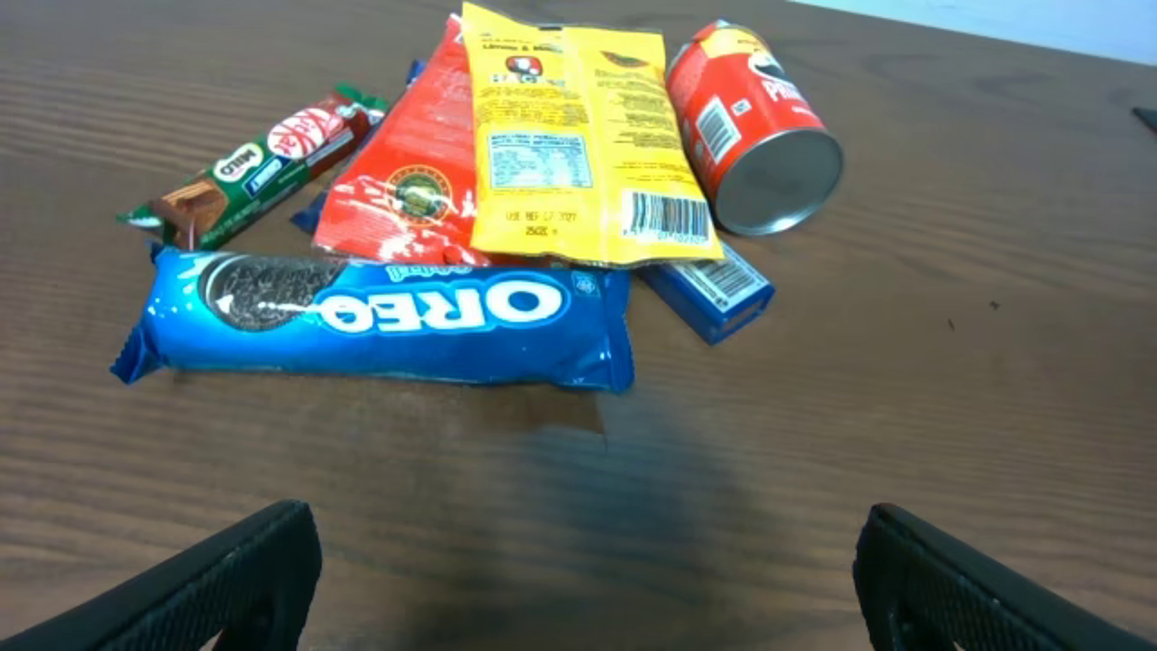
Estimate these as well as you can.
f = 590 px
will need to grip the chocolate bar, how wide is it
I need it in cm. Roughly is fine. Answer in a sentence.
The real-world width of the chocolate bar is close to 3 cm.
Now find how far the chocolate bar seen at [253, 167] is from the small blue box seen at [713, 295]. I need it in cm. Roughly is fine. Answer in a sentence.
The chocolate bar lies at a distance from the small blue box of about 22 cm.
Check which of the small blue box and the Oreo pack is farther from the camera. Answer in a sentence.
Of the small blue box and the Oreo pack, the camera is farther from the small blue box.
